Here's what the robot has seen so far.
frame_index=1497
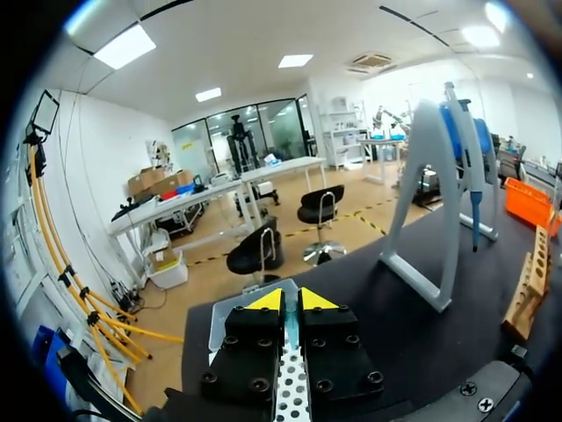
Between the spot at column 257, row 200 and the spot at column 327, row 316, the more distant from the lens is the spot at column 257, row 200.
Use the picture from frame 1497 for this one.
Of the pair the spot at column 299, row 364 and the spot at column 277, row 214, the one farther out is the spot at column 277, row 214.
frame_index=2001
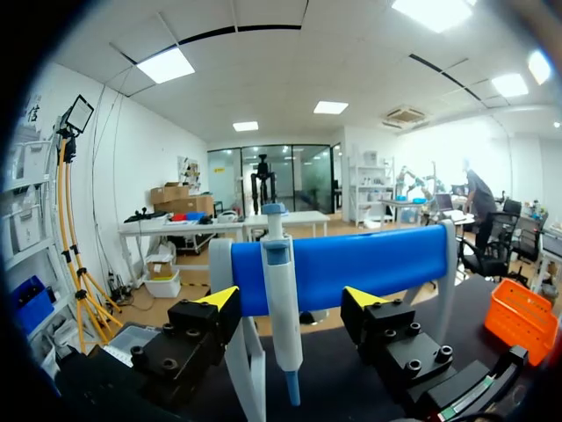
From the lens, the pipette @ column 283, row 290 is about 0.4 feet away.
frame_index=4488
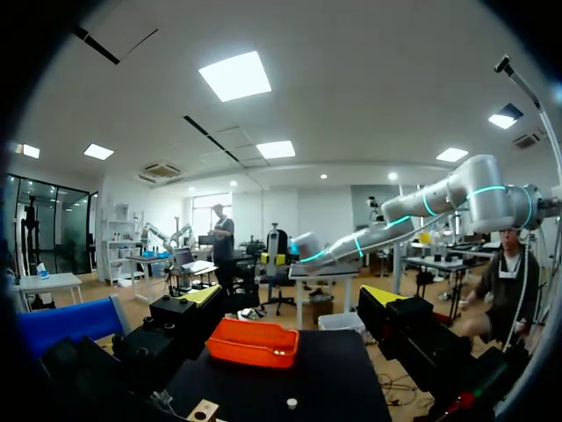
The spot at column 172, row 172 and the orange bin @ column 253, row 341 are 14.0 feet apart.
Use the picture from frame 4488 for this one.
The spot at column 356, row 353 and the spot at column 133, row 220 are 17.0 feet apart.
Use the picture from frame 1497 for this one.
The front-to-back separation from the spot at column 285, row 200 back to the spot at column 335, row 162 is 4.3 feet.
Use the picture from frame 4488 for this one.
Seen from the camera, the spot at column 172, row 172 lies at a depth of 11.8 feet.
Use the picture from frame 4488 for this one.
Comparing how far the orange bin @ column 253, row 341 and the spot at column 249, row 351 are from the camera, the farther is the orange bin @ column 253, row 341.
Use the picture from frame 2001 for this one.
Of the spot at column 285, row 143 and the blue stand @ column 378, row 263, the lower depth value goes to the blue stand @ column 378, row 263.
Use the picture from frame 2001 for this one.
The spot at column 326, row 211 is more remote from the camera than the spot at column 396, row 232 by 19.1 feet.
